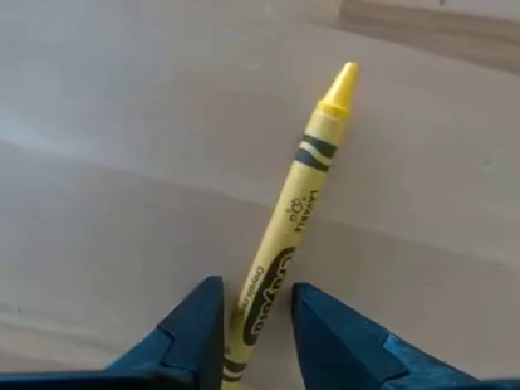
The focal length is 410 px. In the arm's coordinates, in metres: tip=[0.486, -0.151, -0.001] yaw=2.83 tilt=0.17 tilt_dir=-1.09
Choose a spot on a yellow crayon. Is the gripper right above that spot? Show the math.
Yellow crayon: pixel (288, 227)
Where the gripper would land: (268, 295)
Error right in the picture ≈ 0.005 m
Error up in the picture ≈ 0.020 m
Picture right, in the arm's axes = (cos(yaw), sin(yaw)) = (cos(2.83), sin(2.83)) = (-0.952, 0.307)
Picture up, in the arm's axes = (-sin(yaw), cos(yaw)) = (-0.307, -0.952)
Move = error right × picture right + error up × picture up = 0.005 × (-0.952, 0.307) + 0.020 × (-0.307, -0.952) = (-0.011, -0.018) m
Target = tip + move = (0.486, -0.151) + (-0.011, -0.018) = (0.475, -0.169) m
Length of the move = √((-0.011)² + (-0.018)²) = 0.021 m
Lined up (within 0.02 m)? 0.021 ≥ 0.02, so no
